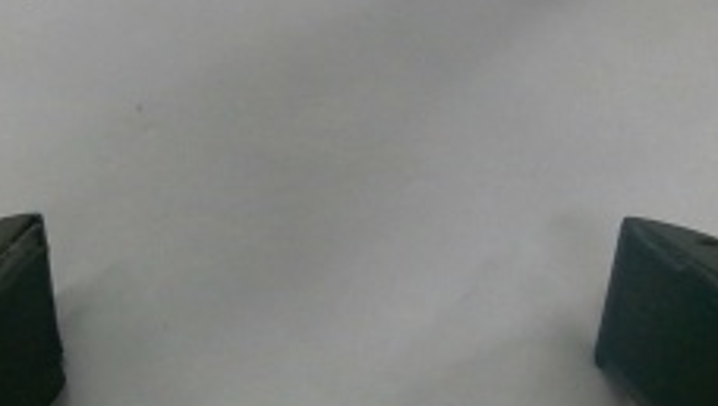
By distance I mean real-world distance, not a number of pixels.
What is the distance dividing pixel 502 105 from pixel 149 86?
0.205 ft

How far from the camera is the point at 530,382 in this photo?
10.1 centimetres

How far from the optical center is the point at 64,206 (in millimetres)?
107

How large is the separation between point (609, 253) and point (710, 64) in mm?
47

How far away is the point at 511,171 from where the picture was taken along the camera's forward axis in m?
0.120

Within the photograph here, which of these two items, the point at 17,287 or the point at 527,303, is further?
the point at 527,303

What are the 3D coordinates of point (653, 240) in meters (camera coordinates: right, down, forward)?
(0.035, 0.005, 0.087)

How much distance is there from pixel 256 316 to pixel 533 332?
4.2cm

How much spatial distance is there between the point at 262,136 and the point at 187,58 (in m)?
0.022

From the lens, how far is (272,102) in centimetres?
12.1

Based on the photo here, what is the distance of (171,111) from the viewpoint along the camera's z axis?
0.118m

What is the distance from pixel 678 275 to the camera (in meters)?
0.081

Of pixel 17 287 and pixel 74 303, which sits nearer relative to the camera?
pixel 17 287

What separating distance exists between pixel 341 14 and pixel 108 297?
0.226 feet

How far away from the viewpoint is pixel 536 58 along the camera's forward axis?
13.3 centimetres

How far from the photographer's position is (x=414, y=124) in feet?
0.401

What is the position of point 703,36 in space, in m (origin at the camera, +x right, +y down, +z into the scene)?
(0.065, -0.031, 0.140)

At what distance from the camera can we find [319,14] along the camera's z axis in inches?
5.21

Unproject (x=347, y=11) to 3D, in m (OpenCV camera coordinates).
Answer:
(-0.003, -0.036, 0.134)

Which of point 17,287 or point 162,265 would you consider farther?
point 162,265
